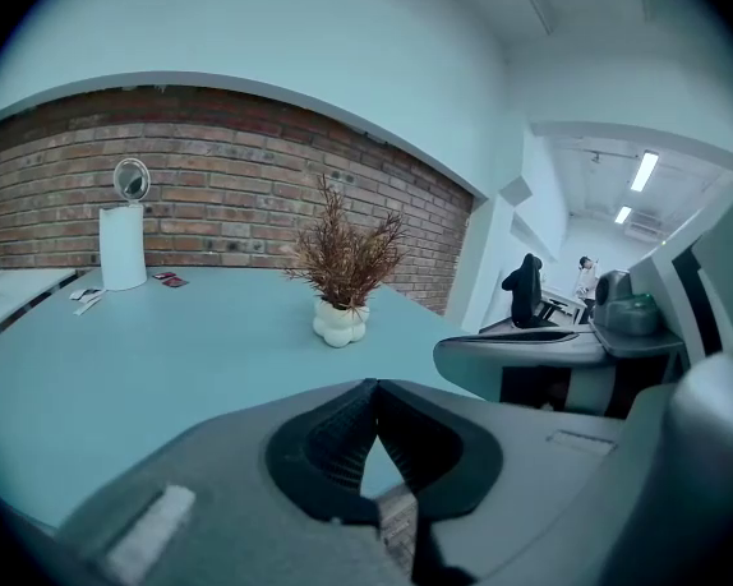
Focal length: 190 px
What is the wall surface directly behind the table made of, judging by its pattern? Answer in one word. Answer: Brick
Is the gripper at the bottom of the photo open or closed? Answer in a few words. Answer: Closed, with the fingertips together
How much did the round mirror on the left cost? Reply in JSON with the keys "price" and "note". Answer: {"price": null, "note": "The photo doesn't show what the mirror cost."}
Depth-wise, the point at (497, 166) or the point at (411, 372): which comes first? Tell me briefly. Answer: The point at (411, 372) is nearer the lens.
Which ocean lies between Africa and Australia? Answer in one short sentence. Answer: The Indian Ocean lies between Africa and Australia.
